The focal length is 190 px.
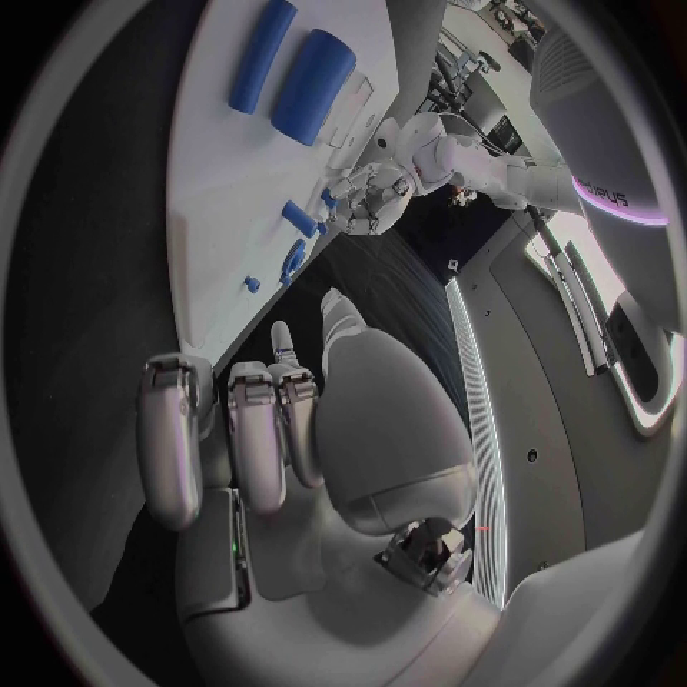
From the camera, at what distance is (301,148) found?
5.63 inches

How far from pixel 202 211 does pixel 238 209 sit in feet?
0.109

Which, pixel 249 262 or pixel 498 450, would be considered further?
pixel 498 450

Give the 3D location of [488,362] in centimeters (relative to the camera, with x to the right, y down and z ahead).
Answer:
(149.3, 15.1, 156.9)

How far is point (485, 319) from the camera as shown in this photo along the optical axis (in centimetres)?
182.4

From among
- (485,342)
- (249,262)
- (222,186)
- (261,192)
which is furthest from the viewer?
(485,342)

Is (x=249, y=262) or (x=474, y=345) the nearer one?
(x=249, y=262)

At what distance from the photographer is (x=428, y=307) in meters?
2.019

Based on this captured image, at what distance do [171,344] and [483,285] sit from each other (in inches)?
113.47

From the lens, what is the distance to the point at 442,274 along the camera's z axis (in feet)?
8.961

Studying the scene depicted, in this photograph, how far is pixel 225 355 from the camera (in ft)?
0.989

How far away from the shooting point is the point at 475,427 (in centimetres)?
135.3

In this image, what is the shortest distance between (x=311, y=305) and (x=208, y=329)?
822 mm

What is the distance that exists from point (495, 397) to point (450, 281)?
1.906 metres

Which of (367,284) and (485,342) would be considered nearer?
(367,284)

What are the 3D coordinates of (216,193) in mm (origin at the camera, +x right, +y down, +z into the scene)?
(-71, -71, 86)

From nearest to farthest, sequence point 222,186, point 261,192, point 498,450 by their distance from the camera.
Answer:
1. point 222,186
2. point 261,192
3. point 498,450

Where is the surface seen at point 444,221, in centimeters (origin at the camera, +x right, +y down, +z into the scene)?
(158.5, -147.5, 240.6)

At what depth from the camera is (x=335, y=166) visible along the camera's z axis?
23.6 cm

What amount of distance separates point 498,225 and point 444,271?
3.666ft

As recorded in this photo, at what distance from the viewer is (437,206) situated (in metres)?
2.344

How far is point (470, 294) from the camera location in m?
2.252

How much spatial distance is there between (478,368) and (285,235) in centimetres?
206.7
